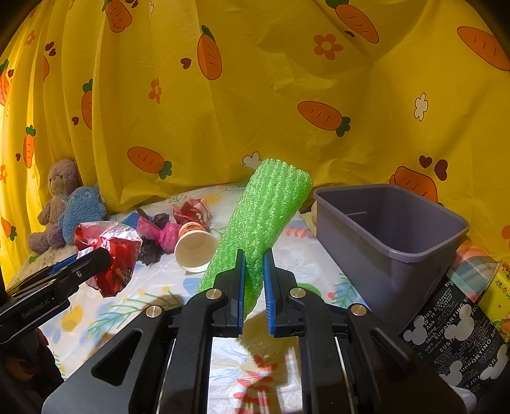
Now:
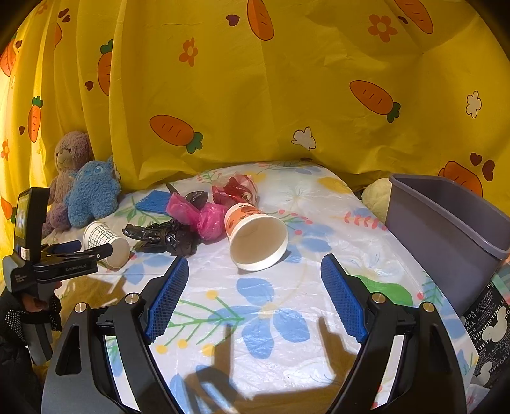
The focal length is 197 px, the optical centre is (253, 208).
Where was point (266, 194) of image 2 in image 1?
[219, 213]
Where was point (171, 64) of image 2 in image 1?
[142, 101]
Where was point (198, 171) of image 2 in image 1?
[170, 194]
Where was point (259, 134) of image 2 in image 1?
[215, 161]
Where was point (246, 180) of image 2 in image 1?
[198, 203]
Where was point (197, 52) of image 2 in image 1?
[161, 91]
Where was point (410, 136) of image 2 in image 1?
[363, 146]
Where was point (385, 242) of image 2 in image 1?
[308, 249]
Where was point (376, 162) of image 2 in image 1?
[328, 175]
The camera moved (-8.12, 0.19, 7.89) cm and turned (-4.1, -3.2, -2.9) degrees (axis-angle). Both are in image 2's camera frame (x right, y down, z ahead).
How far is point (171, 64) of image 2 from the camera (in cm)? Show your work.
Match in image 1: (142, 101)
Lens distortion: too large to triangulate
Depth ≈ 38.5 cm
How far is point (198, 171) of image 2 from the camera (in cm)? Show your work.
Match in image 1: (170, 194)
Lens distortion: too large to triangulate
Depth ≈ 54.4 cm
